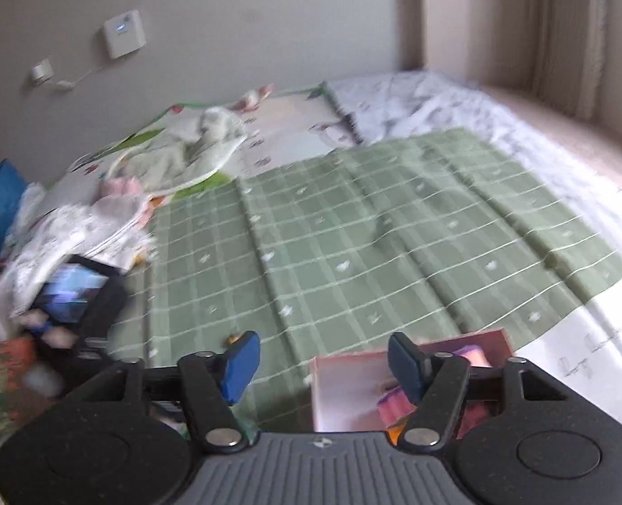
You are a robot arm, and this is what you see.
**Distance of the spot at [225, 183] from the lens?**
approx. 0.67 m

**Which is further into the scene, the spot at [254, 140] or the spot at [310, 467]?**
the spot at [254, 140]

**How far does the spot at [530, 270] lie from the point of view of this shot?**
approx. 0.40 m

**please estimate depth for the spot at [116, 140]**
approx. 1.15 m

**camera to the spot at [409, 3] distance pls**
approx. 1.06 m

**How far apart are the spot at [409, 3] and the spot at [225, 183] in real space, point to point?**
approx. 1.13 m

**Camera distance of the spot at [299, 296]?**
approx. 0.43 m

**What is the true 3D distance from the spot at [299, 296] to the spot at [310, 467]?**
approx. 0.38 m

